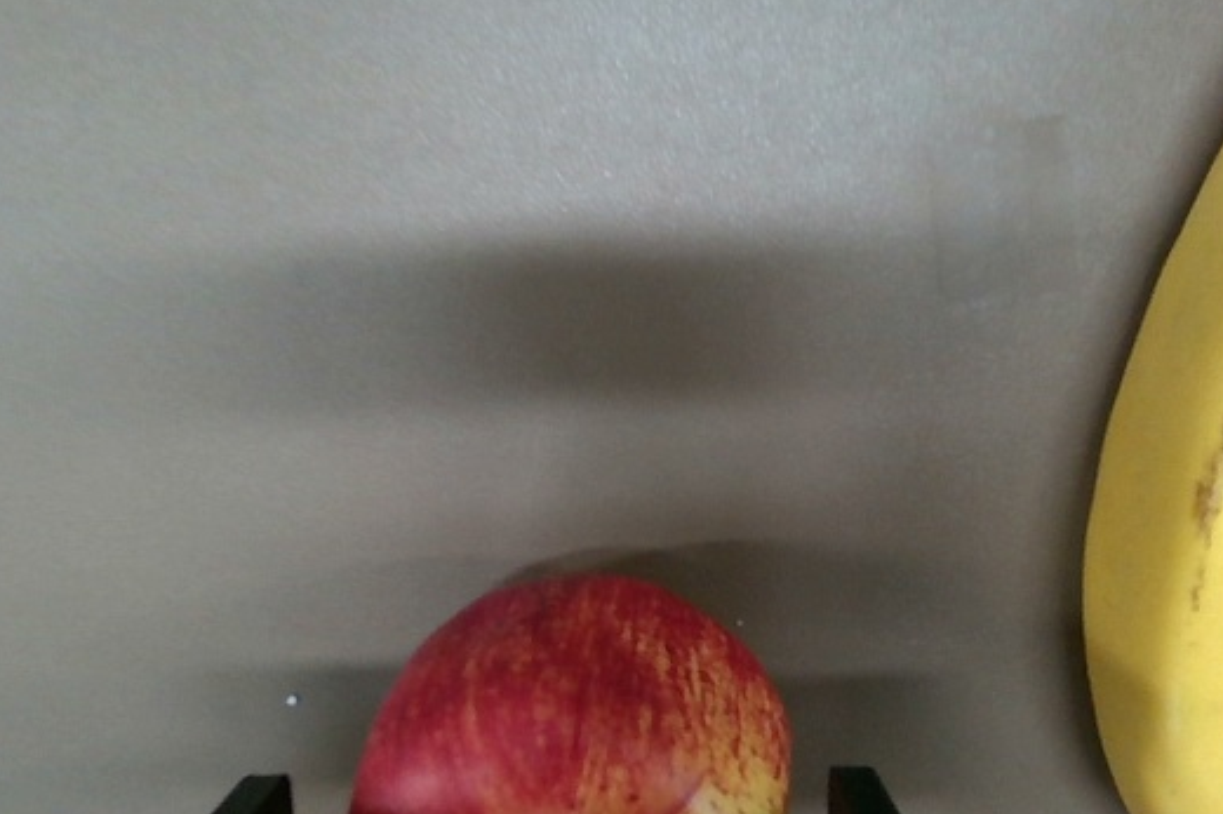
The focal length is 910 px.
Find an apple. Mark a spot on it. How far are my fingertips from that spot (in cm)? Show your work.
Where the fingertips would meet: at (566, 792), depth ~ 16.4 cm
Apple: at (572, 801), depth ~ 11.5 cm
Forward = object depth - fingertip depth = 11.5 - 16.4 = -4.9 cm
Right of the fingertips ~ 0.4 cm
Down from the fingertips ~ -1.7 cm
Total distance = sqrt(forward**2 + right**2 + down**2) = sqrt((-4.9)**2 + 0.4**2 + (-1.7)**2) = 5.2 cm
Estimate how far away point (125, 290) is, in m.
0.165
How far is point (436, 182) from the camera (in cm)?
15.7
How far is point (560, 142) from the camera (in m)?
0.154
